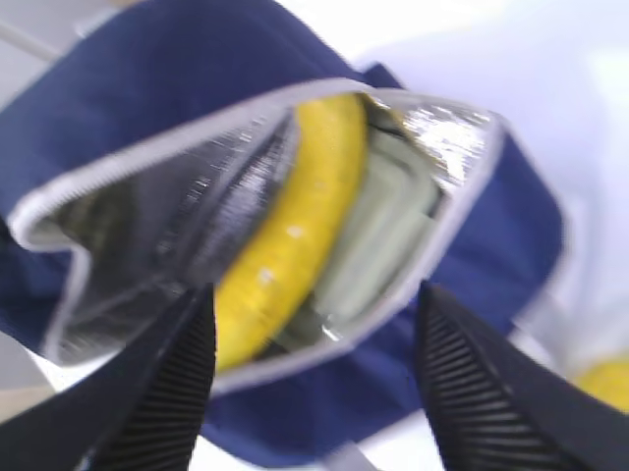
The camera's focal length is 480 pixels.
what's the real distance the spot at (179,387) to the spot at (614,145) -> approx 30.7 cm
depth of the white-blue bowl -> I don't see the white-blue bowl anywhere in the frame.
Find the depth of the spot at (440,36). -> Around 36.5 cm.
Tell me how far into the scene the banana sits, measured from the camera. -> I'd say 26.4 cm.
